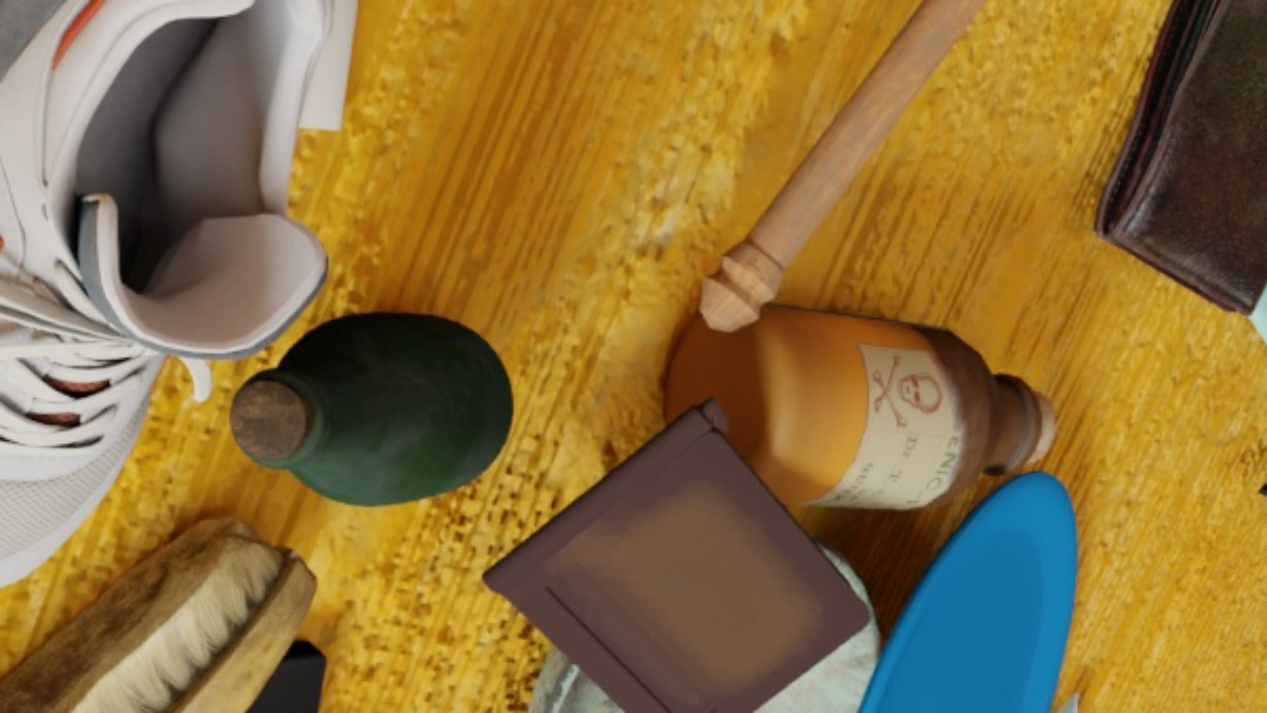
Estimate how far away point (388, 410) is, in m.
0.483
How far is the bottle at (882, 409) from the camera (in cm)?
69.3
